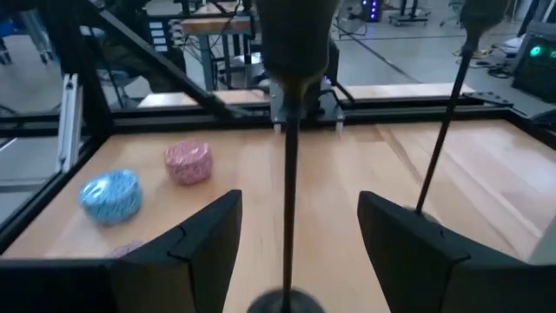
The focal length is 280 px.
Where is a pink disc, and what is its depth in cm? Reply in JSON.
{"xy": [188, 156], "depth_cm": 36.2}
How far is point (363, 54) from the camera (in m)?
3.845
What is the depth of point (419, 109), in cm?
51.3
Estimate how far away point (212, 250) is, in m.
0.072
